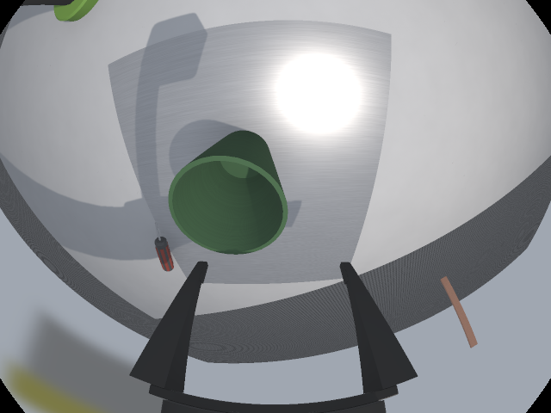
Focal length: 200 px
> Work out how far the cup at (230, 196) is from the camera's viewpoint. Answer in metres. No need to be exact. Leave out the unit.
0.19
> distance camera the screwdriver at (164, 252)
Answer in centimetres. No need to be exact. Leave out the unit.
26
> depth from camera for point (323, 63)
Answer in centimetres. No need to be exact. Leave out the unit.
15
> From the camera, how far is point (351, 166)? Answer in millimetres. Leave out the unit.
208
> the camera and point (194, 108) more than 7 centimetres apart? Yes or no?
yes
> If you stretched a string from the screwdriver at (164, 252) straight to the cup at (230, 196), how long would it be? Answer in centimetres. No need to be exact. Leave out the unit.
16
